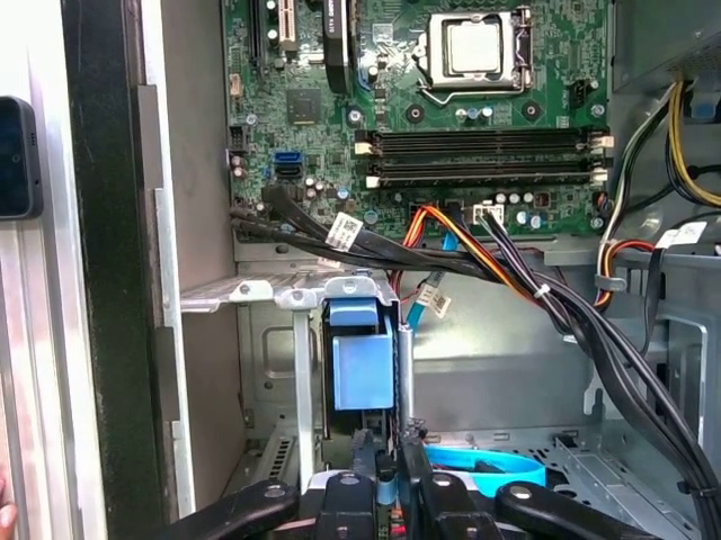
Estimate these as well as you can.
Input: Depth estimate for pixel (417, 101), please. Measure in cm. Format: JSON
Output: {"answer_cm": 28.4}
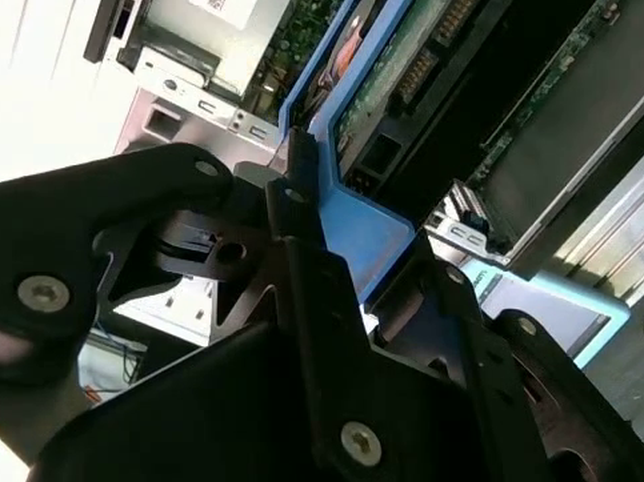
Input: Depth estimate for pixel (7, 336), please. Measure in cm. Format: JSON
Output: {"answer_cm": 6.2}
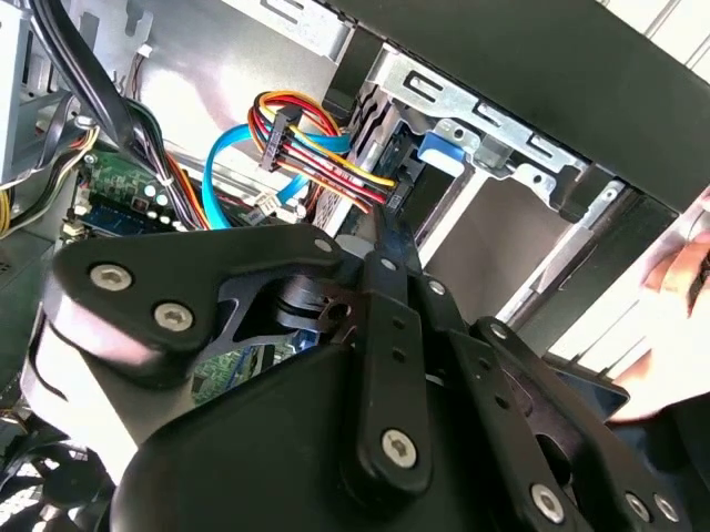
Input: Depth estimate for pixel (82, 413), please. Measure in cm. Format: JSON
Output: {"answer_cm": 7.0}
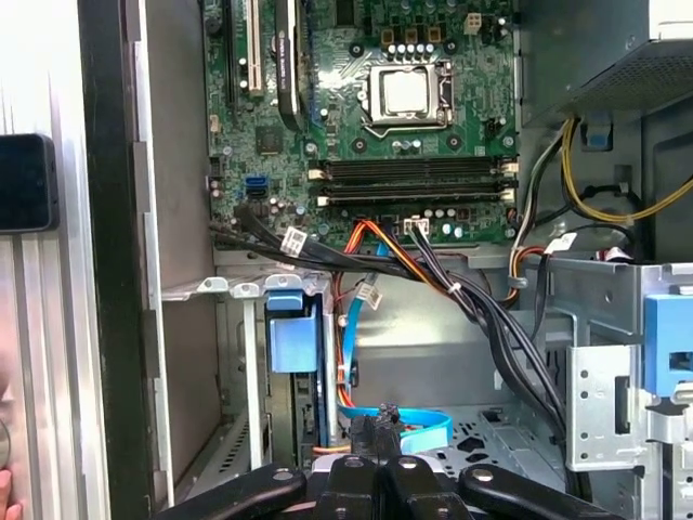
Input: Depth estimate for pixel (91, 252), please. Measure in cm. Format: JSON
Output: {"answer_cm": 18.7}
